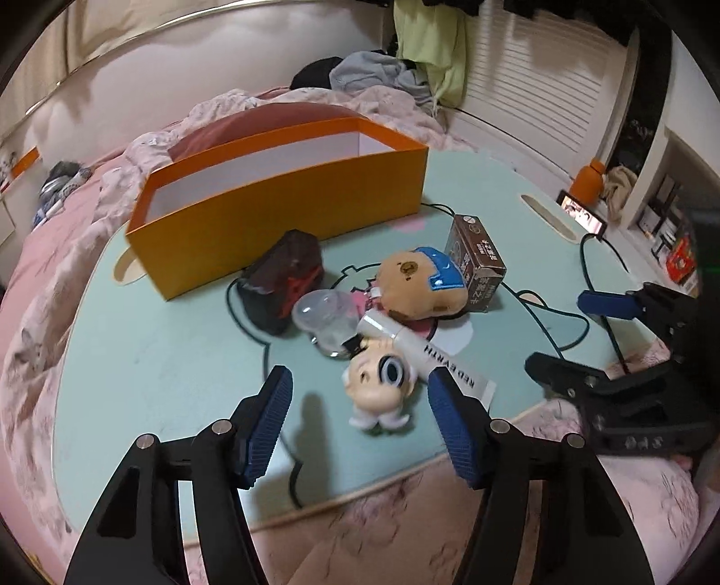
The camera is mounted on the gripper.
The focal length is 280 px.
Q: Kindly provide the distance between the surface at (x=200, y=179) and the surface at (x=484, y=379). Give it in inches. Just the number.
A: 11.9
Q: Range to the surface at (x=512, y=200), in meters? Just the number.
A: 0.279
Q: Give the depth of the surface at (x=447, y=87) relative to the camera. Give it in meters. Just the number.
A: 0.713
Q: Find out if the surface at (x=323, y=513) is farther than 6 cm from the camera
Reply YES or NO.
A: YES.
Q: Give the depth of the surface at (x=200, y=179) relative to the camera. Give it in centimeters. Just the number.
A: 23.1
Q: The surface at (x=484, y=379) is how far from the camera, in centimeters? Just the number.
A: 13.9
